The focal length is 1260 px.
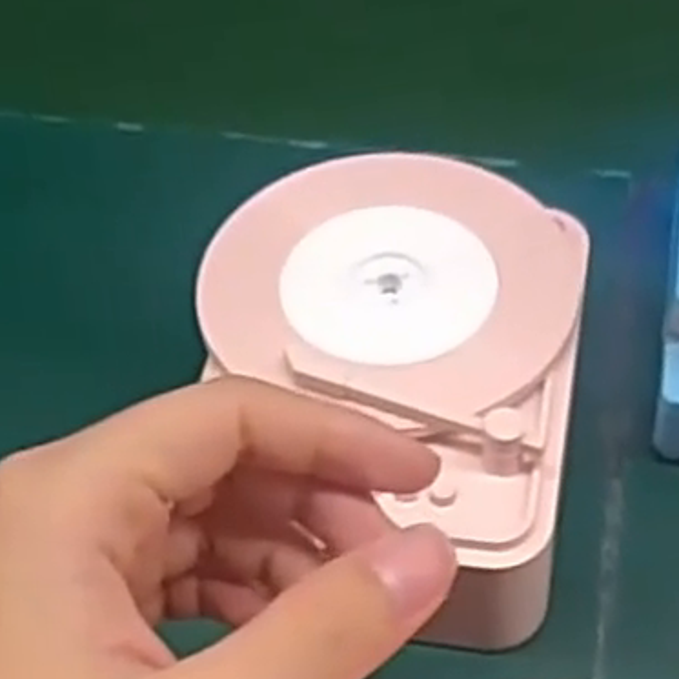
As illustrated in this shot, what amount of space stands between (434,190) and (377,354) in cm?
5.6

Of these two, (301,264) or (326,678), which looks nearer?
(326,678)

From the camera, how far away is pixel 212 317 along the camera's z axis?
1.122 ft

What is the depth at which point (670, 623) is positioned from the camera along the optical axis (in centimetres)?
32.5

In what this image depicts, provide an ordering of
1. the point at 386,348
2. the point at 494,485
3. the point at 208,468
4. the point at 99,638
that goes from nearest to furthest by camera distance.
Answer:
1. the point at 99,638
2. the point at 208,468
3. the point at 494,485
4. the point at 386,348

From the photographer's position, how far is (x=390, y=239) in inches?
13.97

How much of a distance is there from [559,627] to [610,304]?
0.389ft

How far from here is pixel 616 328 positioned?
394 mm

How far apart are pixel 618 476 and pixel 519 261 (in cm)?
6.8

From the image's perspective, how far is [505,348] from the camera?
0.326 meters

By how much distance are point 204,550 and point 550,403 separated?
106 millimetres

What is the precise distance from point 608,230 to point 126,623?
10.48 inches

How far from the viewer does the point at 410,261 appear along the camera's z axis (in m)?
0.351

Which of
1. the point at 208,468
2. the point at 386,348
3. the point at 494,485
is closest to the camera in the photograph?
the point at 208,468

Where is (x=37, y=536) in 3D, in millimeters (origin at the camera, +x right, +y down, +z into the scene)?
(-49, 32, 205)

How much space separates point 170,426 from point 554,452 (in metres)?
0.124

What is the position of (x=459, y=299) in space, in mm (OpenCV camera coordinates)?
(33, -11, 344)

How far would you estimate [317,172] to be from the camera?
0.371 meters

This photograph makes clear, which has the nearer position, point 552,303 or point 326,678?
point 326,678

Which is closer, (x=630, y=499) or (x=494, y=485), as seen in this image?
(x=494, y=485)

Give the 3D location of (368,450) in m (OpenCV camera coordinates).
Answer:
(0.005, 0.021, 0.235)

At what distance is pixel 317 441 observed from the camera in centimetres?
23.2

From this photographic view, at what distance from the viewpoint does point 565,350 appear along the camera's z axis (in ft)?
1.078
